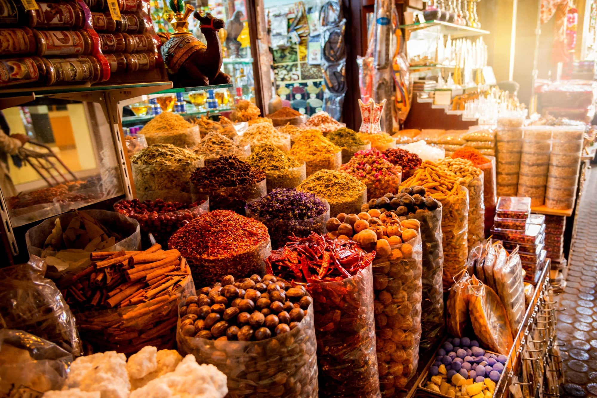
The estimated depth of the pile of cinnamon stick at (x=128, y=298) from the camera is eight hundred fifty-one millimetres.
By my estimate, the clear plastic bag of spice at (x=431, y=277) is one thousand one hundred seventy-seven millimetres from the camera.
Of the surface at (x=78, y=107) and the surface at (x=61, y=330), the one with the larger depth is the surface at (x=78, y=107).
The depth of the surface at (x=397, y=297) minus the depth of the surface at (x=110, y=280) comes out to one hundred fifty-one millimetres.
